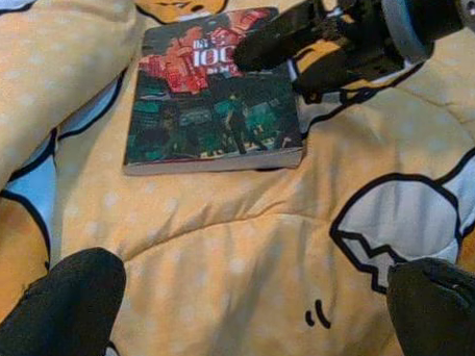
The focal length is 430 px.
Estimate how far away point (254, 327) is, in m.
0.315
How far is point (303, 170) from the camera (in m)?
0.319
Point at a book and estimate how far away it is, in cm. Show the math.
Pixel: (205, 116)
Edge pixels: (136, 94), (291, 86)
Size in pixels = sqrt((291 - 136)**2 + (94 - 86)**2) = 155 px
Real size ~ 13.0 cm
Distance from the camera = focal length * real size / size in pixels = 430 * 13.0 / 155 = 36.1 cm
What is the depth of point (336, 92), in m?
0.371
